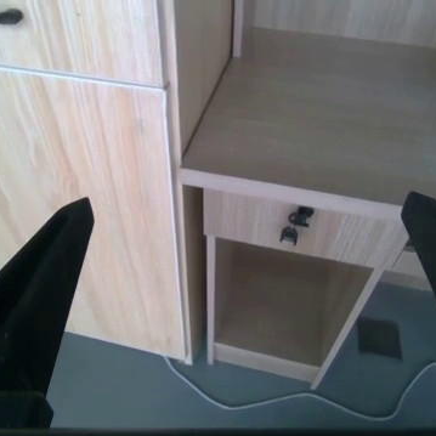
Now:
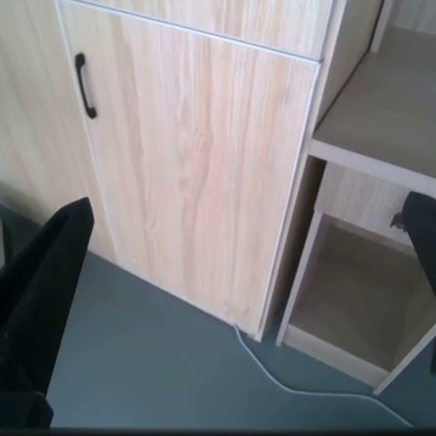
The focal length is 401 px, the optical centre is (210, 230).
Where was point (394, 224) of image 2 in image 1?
[283, 238]
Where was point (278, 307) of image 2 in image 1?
[200, 330]
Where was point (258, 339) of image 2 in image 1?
[189, 362]
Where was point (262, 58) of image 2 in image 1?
[103, 92]
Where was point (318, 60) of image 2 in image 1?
[162, 86]
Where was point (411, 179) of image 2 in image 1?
[288, 193]
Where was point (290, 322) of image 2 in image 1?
[216, 340]
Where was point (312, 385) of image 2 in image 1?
[251, 397]
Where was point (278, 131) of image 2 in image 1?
[144, 164]
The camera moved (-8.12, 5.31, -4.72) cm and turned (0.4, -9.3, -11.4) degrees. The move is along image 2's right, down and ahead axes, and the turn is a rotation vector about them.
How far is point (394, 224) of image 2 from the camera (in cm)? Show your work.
In image 1: (283, 238)
Lens distortion: small
Without the rotation = (283, 238) rotated by (-0.4, 9.3, 11.4) degrees = (349, 263)
Parallax in x = 349 - 394 = -45 px
Pixels from centre = 349 - 210 = 139 px
Depth = (focal length * move right - pixels from centre * move ahead) / parallax = (401 * (-8.12) - 139 * (-4.72)) / (-45) = (-3256.12 - (-656.08)) / (-45) = -2600.04 / (-45) = 57.8 cm
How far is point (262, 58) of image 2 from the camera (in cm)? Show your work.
In image 1: (103, 92)
Lens distortion: small
Without the rotation = (103, 92) rotated by (-0.4, 9.3, 11.4) degrees = (198, 87)
Parallax in x = 198 - 262 = -64 px
Pixels from centre = 198 - 210 = -12 px
Depth = (focal length * move right - pixels from centre * move ahead) / parallax = (401 * (-8.12) - (-12) * (-4.72)) / (-64) = (-3256.12 - 56.64) / (-64) = -3312.76 / (-64) = 51.8 cm
